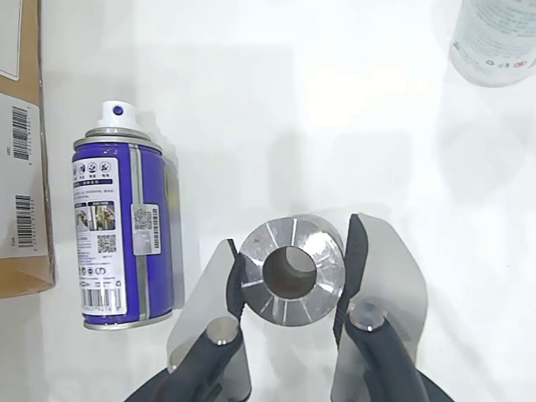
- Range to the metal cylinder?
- 11.4cm
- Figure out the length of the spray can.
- 11.7cm
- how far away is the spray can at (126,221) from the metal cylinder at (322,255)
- 11.0cm
